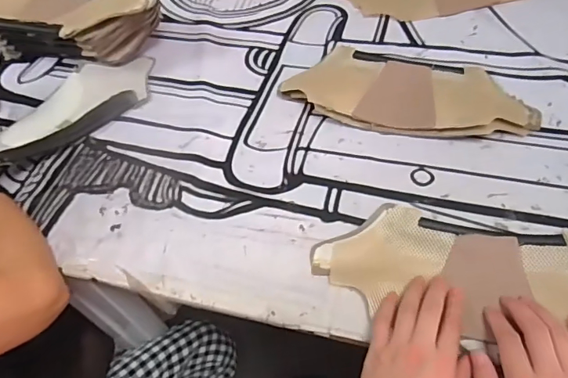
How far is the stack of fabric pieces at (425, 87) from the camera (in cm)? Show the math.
Edge pixels: (280, 84), (541, 125)
True span ≈ 39.3 cm
Span in pixels = √((541 - 280)² + (125 - 84)²) = 264 px
Focal length ≈ 460 px
Depth = focal length · true span / span in pixels = 460 · 39.3 / 264 = 68.5 cm
